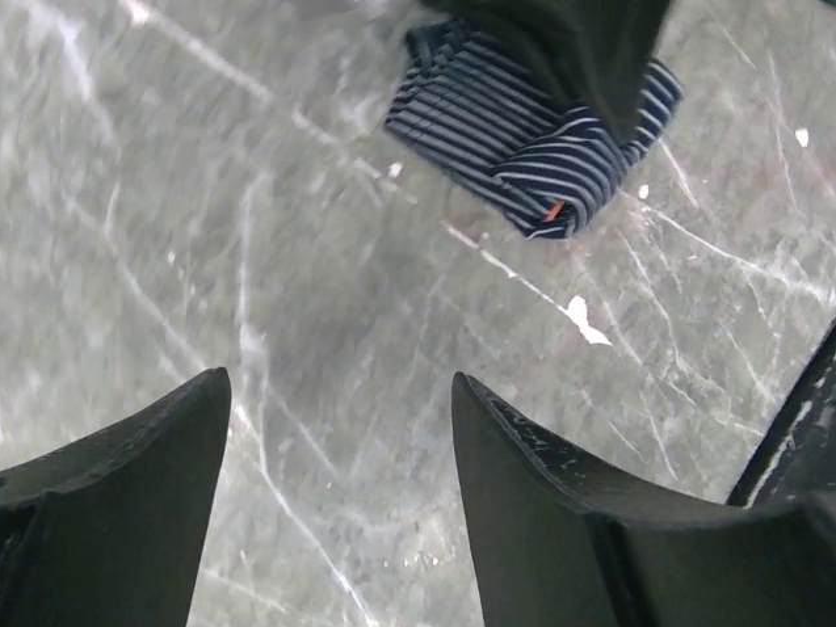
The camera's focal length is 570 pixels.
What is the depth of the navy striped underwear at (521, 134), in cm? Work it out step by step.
Physical size ≈ 13.2 cm
Edges: (391, 107), (641, 159)
Size in the image = √((641 − 391)² + (159 − 107)²) = 255 px
Depth = focal length × physical size / size in the image = 570 × 13.2 / 255 = 29.5 cm
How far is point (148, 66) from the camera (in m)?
0.302
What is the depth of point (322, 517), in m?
0.291
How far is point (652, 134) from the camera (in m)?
0.291
